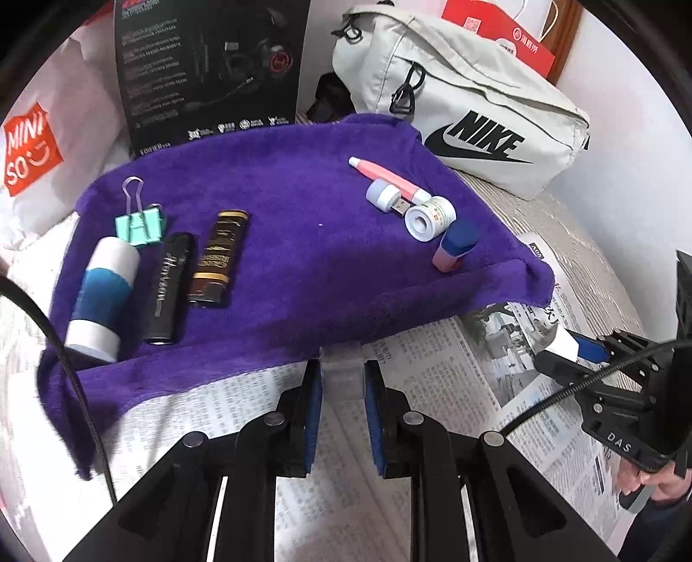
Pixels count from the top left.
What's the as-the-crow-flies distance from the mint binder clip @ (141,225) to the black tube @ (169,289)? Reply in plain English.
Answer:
Around 72 millimetres.
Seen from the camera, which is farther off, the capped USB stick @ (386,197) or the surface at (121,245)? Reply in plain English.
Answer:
I think the capped USB stick @ (386,197).
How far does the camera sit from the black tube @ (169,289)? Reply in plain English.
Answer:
Estimated at 135 millimetres.
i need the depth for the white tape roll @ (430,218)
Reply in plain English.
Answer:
I'd estimate 179 millimetres.
